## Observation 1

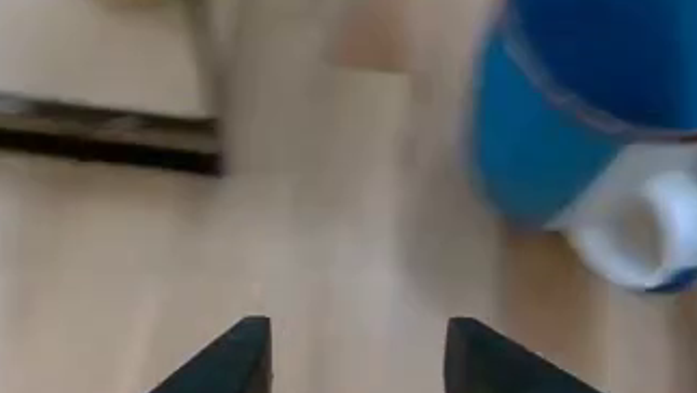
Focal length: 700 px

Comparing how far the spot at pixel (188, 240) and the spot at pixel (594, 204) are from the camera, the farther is the spot at pixel (188, 240).
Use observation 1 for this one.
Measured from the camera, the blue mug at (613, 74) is 11 inches away.
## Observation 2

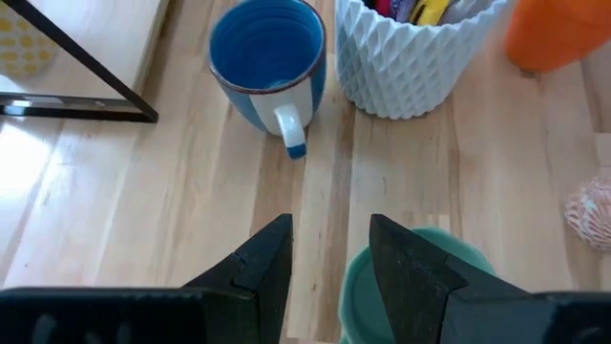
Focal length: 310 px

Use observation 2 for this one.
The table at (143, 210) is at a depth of 12 inches.
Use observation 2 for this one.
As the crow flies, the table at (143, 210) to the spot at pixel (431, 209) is 11 inches.
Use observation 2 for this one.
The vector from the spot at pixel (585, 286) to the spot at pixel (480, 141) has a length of 6 inches.
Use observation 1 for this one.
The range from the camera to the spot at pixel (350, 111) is 13 inches.
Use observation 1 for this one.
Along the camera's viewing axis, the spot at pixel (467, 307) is 11 inches out.
